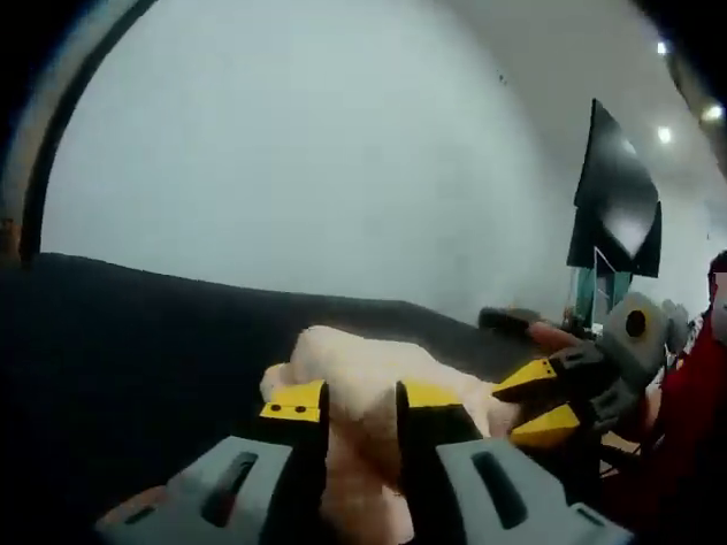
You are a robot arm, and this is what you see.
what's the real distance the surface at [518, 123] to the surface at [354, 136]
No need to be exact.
141 cm

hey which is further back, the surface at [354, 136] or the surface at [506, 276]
the surface at [506, 276]

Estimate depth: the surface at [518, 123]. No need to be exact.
121 cm

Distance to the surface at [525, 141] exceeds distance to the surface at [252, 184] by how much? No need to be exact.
81 cm

